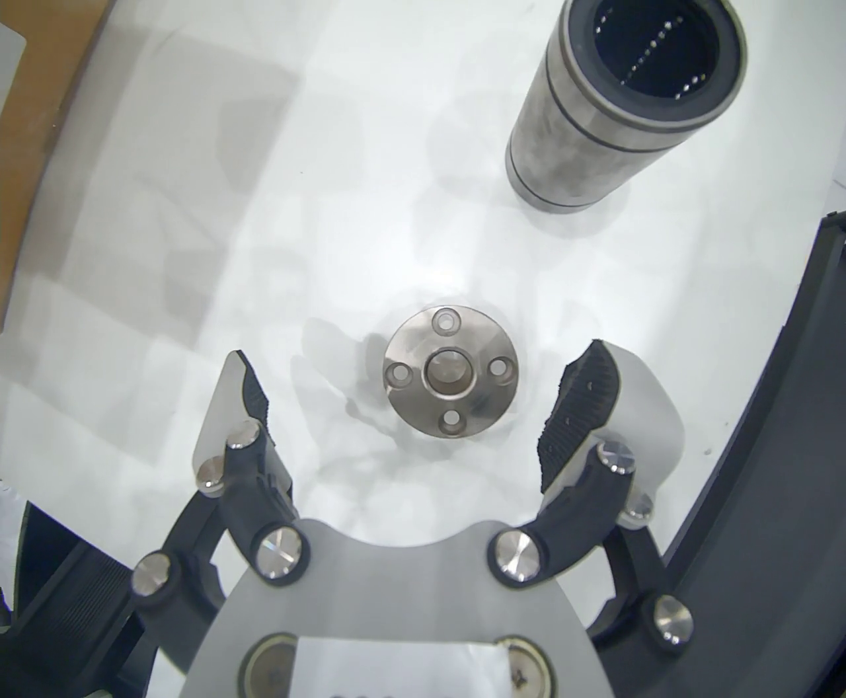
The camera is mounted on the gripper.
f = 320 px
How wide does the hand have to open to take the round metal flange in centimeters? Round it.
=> 6 centimeters
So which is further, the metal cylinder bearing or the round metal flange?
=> The round metal flange
